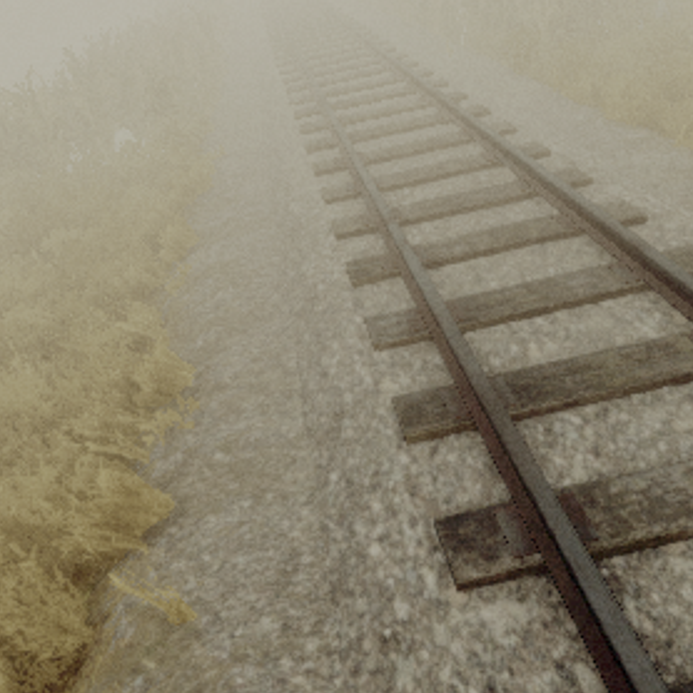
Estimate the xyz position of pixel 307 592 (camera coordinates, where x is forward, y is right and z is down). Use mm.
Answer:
(3752, -187, 1202)

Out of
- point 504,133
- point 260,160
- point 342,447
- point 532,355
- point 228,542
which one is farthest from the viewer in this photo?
point 260,160

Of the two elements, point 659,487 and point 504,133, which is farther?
point 504,133

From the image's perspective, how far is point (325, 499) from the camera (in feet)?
14.3

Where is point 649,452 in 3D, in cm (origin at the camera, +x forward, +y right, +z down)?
(397, 154, 55)

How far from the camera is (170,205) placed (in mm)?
11185

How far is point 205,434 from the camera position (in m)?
5.35

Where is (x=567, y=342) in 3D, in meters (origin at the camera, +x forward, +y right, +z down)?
(5.16, 1.43, 0.00)

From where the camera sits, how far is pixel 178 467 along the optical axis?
202 inches

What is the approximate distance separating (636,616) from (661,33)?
1305cm

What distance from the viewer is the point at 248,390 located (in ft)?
18.8

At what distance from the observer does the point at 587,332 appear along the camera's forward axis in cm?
523

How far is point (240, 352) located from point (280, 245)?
236 cm

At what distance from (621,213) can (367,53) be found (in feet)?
39.6

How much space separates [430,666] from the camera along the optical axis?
3.03m

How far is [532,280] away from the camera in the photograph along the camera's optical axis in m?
6.13

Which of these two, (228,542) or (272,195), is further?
(272,195)

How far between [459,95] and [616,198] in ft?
17.8

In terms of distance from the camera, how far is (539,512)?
3.40 metres

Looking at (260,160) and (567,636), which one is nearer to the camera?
(567,636)

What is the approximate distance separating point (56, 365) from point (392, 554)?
16.0 feet

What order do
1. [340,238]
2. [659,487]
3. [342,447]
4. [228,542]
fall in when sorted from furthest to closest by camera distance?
[340,238]
[342,447]
[228,542]
[659,487]

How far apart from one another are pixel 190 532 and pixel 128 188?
9972 mm
